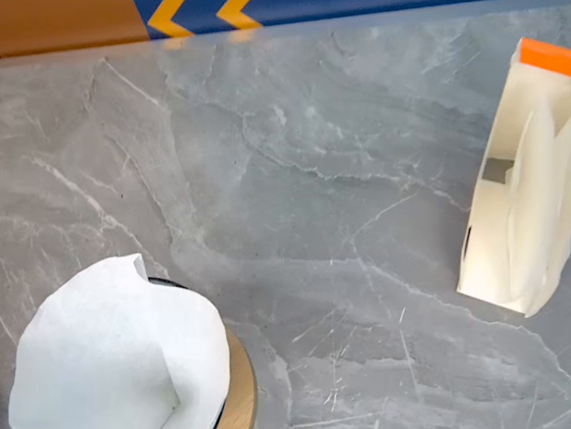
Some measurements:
<question>What is the distance between point (485, 222) and point (478, 427), measured point to point in inches?</question>
<answer>5.5</answer>
<question>What distance separates point (390, 43) from point (376, 74) in inches?</question>
<answer>1.6</answer>
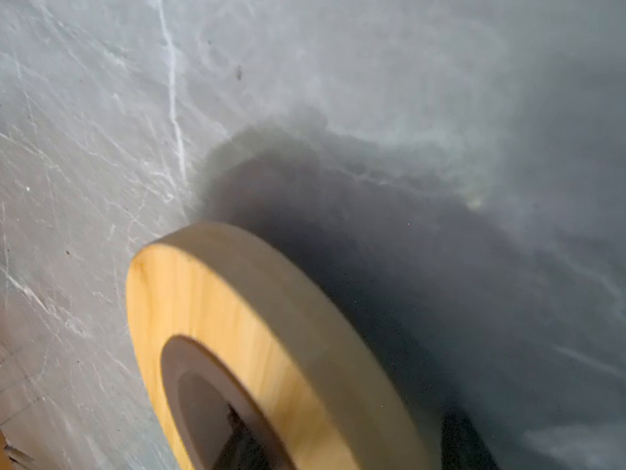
<question>What is the distance between point (13, 326) and point (256, 335), measured point to point in inches?</question>
<answer>13.5</answer>
<question>What distance separates point (77, 146) from point (538, 308) in inches?</question>
<answer>6.2</answer>
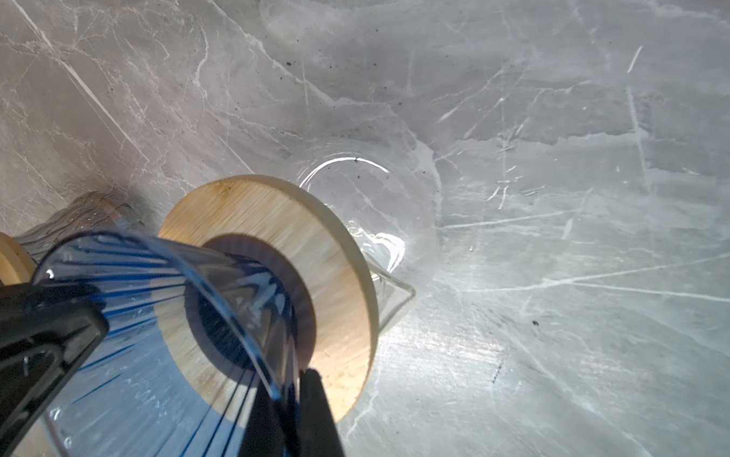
<question>What is the distance between point (125, 393) and point (596, 388), measured point to point in inches?</question>
<answer>9.6</answer>
<question>What distance separates point (49, 13) from point (413, 215) in inches?</question>
<answer>14.5</answer>
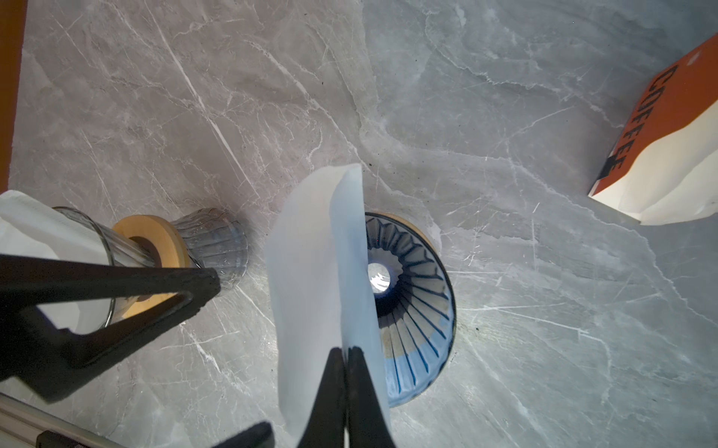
<question>What is the distance between point (454, 58) and point (521, 415), measured point to point in inches?</question>
<answer>14.8</answer>
<question>What distance separates point (485, 420) from point (199, 344) in inches?</question>
<answer>14.7</answer>
